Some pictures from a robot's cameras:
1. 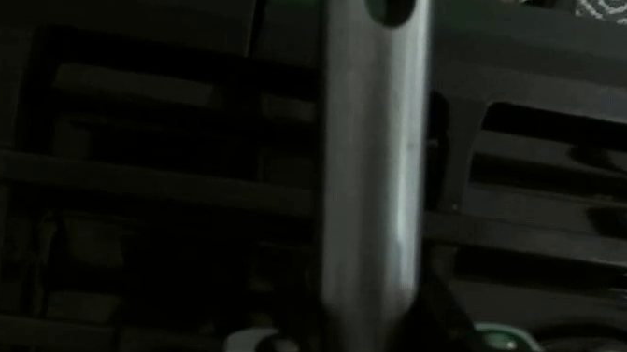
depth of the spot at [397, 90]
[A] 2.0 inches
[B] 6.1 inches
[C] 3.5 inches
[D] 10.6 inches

[B] 6.1 inches

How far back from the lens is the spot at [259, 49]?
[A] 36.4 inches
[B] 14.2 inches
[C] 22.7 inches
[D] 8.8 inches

[D] 8.8 inches

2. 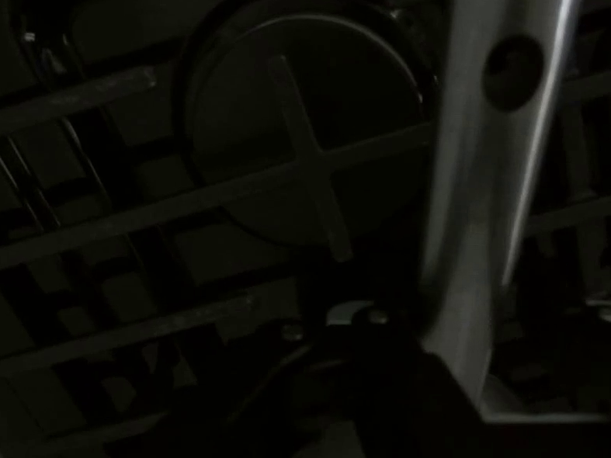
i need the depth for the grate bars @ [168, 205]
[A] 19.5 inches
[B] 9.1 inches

[B] 9.1 inches

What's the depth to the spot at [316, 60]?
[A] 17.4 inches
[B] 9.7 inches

[B] 9.7 inches

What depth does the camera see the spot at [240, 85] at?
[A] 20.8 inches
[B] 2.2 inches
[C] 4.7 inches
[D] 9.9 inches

[D] 9.9 inches

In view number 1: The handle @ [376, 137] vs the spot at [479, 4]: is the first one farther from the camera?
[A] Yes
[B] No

[B] No

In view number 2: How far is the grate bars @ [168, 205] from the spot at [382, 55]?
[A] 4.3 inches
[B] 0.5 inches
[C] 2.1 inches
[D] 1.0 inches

[A] 4.3 inches

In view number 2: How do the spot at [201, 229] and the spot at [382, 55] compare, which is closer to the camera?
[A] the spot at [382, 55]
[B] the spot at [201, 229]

[A] the spot at [382, 55]

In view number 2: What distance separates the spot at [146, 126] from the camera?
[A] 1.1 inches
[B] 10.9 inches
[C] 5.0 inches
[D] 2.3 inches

[B] 10.9 inches

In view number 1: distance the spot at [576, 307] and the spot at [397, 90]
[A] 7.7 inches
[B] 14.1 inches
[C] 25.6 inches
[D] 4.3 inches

[A] 7.7 inches

